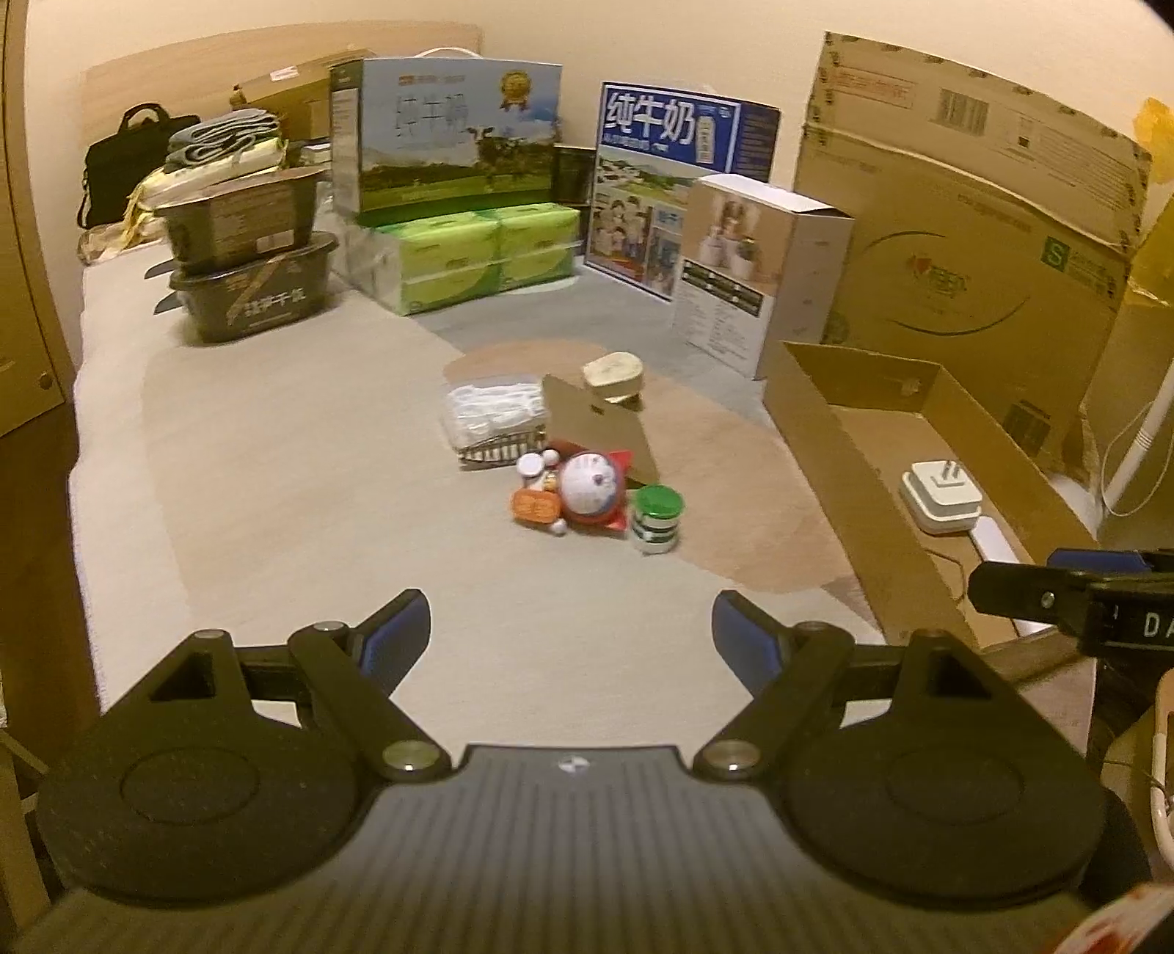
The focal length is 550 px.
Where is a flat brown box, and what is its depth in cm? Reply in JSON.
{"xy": [602, 432], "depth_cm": 39.0}
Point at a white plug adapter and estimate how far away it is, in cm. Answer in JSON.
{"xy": [941, 497], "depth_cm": 35.8}
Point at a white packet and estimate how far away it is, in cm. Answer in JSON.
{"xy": [494, 418], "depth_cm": 39.8}
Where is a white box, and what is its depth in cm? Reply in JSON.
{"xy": [764, 272], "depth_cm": 47.4}
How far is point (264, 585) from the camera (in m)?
0.282
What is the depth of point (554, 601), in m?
0.301
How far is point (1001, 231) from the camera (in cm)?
37.6
